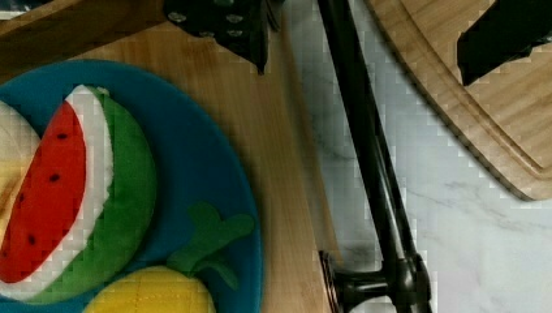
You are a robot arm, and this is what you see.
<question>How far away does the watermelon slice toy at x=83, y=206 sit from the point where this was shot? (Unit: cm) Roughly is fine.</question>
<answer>20 cm</answer>
